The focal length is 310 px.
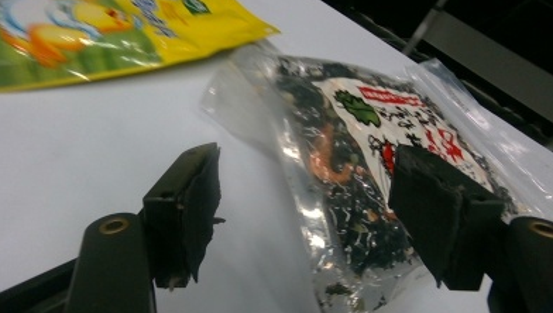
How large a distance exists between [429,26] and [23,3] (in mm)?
1622

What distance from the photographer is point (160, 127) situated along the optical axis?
184 mm

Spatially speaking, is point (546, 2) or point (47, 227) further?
point (546, 2)

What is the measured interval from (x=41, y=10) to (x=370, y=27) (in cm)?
201.4

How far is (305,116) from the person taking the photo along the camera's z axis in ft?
0.563

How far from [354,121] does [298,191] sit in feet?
0.213

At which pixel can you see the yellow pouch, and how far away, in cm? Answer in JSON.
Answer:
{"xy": [117, 26], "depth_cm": 20.0}

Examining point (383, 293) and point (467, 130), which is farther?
point (467, 130)

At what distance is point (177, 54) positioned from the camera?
21.1 centimetres

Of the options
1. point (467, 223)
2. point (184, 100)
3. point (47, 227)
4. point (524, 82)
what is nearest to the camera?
point (467, 223)

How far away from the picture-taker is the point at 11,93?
0.548 ft

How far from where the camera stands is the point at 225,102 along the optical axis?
20.6cm

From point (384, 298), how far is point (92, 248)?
0.405 ft

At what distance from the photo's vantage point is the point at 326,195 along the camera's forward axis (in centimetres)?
14.6

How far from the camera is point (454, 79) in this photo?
1.056 ft

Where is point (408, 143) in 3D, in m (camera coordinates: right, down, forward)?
(0.084, -0.009, 0.195)

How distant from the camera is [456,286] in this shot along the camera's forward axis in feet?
0.233

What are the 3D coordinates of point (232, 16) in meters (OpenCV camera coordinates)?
(-0.039, -0.123, 0.267)

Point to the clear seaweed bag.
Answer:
(370, 158)
